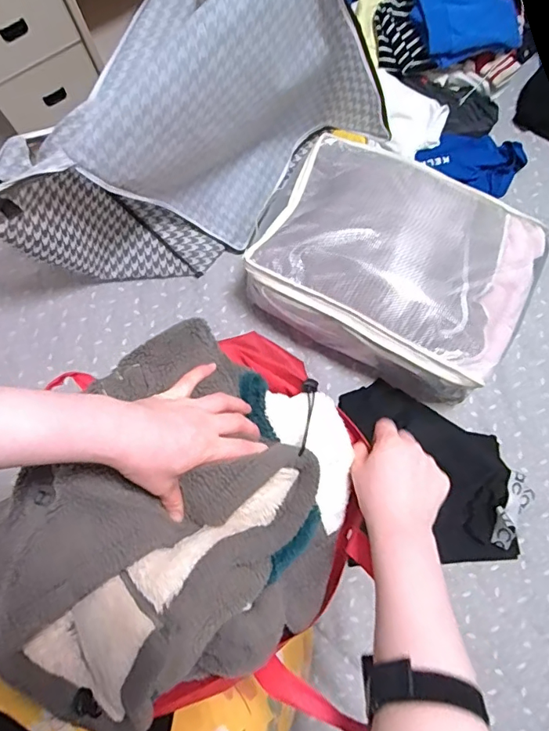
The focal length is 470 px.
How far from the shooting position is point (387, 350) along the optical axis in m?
0.736

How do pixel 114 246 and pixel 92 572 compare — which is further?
pixel 114 246

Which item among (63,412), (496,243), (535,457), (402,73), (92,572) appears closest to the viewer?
(63,412)

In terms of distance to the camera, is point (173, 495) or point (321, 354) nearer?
point (173, 495)

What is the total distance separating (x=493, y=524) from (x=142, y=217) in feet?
2.641

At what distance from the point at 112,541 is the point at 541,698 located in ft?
2.397

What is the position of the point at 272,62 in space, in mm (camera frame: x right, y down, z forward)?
(-2, -445, 659)

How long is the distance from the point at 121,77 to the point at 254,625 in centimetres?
75.3

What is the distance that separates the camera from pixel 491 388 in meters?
0.860

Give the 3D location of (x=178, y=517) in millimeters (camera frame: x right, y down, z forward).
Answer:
(-89, 138, 451)

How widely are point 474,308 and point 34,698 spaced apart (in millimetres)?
681

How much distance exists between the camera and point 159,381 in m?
0.462

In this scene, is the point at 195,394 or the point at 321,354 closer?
the point at 195,394

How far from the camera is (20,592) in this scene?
0.416 meters

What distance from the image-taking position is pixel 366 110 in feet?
2.657

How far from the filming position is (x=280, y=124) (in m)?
0.856

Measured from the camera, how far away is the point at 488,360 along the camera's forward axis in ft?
2.346

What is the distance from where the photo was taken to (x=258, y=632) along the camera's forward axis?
17.02 inches

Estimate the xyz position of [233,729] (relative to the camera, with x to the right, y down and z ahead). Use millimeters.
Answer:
(-43, 383, 538)

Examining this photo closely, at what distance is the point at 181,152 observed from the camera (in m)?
0.708

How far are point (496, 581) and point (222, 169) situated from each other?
0.848 m

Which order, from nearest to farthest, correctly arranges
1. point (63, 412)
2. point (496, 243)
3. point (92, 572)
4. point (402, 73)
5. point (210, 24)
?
1. point (63, 412)
2. point (92, 572)
3. point (210, 24)
4. point (496, 243)
5. point (402, 73)

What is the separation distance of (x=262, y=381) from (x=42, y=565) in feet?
0.866
